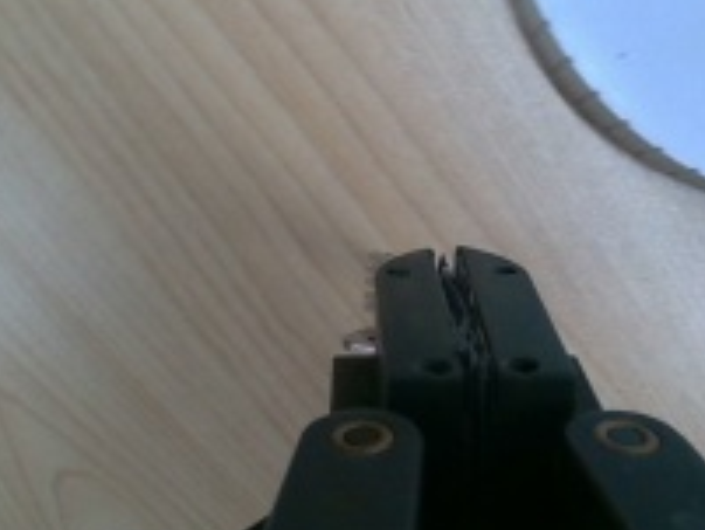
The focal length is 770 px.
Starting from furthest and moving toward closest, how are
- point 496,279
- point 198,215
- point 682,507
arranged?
1. point 198,215
2. point 496,279
3. point 682,507

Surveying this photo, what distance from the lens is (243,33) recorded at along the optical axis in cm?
19.7

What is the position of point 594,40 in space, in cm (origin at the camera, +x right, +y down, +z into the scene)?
(5.7, -5.3, 17.8)

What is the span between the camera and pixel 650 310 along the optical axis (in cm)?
19.5

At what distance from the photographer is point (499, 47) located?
0.192 meters

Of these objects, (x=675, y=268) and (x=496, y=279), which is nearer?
(x=496, y=279)

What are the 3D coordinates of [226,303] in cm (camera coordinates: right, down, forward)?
(-3.3, 1.0, 20.4)

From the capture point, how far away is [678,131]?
0.178 meters

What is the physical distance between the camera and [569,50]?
7.00 inches

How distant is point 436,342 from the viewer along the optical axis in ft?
0.293

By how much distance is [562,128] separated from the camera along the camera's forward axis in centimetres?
19.3

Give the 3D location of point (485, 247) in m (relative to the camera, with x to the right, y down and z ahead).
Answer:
(0.035, -0.005, 0.198)

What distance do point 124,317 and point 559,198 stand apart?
11.9cm

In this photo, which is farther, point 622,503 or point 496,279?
point 496,279

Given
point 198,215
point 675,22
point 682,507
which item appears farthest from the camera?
point 198,215

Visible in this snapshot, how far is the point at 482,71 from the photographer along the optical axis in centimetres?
19.3

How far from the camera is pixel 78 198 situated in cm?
20.5

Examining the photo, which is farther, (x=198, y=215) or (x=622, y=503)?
(x=198, y=215)

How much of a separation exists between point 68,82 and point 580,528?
0.179m

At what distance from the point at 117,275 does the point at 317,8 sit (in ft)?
0.287

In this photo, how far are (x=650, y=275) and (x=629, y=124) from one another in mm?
41

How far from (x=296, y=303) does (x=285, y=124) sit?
0.153 feet
